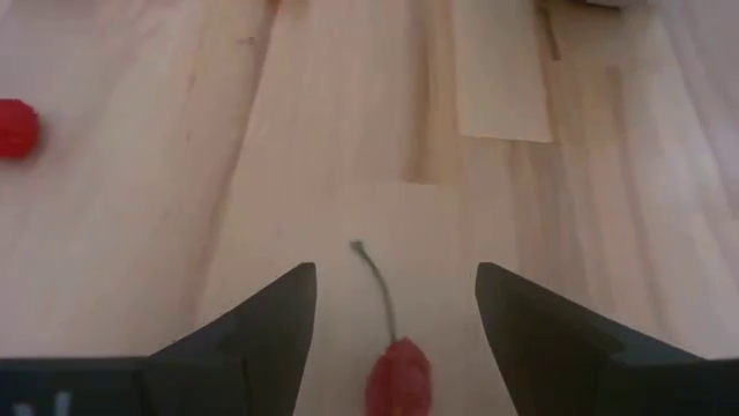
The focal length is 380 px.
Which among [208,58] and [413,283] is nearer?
[413,283]

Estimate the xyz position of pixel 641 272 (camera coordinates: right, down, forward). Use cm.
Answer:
(10.4, 2.4, 14.0)

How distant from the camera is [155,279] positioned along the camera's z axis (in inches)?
5.28

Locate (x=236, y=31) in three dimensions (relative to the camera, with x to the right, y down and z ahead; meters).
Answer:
(-0.067, -0.091, 0.190)

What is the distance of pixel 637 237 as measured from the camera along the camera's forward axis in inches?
5.73

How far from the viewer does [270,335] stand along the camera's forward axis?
2.64 inches

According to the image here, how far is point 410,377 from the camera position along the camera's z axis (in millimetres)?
114

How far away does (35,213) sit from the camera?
144 millimetres

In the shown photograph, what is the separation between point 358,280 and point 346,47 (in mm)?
118

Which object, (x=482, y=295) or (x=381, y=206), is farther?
(x=381, y=206)

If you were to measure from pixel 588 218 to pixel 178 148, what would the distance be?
172 mm

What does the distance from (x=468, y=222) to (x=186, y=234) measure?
0.11 meters

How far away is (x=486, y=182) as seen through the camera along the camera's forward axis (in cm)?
15.5

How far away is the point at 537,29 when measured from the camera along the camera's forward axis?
0.20 meters

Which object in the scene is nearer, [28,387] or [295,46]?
[28,387]

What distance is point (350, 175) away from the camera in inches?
6.10

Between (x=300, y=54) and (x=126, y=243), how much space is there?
11.5cm
